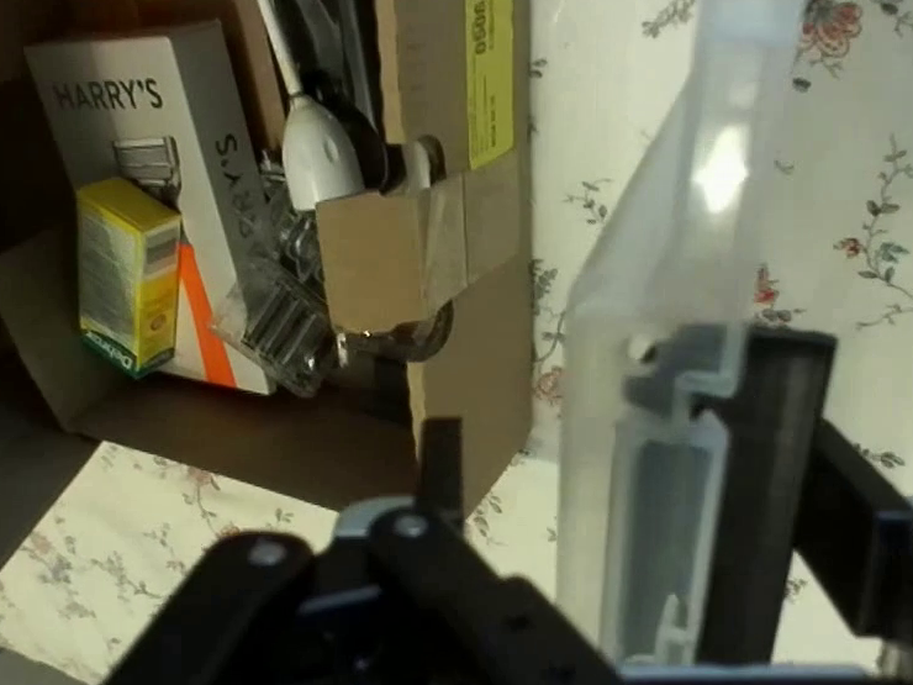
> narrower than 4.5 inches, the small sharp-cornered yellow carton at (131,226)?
Yes.
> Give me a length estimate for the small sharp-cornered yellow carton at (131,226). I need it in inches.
Roughly 4.2 inches.
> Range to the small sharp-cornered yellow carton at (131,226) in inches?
Roughly 17.8 inches.
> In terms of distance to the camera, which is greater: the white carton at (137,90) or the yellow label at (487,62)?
The white carton.
